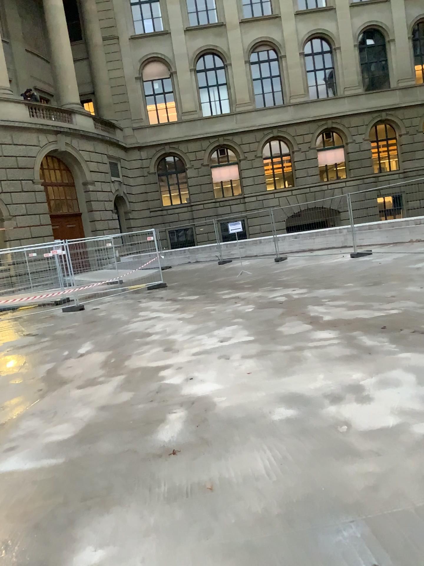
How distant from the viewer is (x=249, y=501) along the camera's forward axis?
8.15ft

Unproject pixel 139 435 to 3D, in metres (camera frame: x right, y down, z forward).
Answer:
(-0.55, 1.22, 3.59)

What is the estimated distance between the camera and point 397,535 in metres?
2.07

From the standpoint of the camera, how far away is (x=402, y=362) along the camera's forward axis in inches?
167

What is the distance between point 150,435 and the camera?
3.56m

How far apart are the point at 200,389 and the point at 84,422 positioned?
1103 millimetres

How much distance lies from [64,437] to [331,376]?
2.35 meters

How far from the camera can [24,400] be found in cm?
489

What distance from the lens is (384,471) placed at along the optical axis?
2576mm

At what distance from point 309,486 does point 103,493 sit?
122 centimetres

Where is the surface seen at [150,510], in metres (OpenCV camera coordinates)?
(-0.33, 1.27, 2.55)

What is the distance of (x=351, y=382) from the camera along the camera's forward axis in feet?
13.1

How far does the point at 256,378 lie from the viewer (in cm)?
455

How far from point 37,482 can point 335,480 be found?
6.25 ft

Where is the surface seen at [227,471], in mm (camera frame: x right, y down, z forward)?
(100, 1176, 2842)

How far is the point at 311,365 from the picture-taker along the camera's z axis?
466 centimetres
